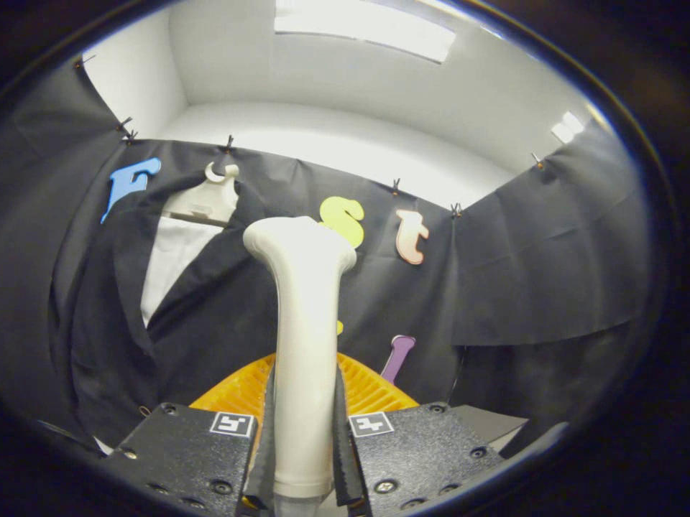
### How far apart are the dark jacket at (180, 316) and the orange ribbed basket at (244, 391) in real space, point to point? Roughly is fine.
22 cm

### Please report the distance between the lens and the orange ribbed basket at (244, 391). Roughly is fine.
8 cm

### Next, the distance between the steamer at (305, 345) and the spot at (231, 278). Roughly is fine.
22 cm

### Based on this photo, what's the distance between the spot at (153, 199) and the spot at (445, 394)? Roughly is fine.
124 cm

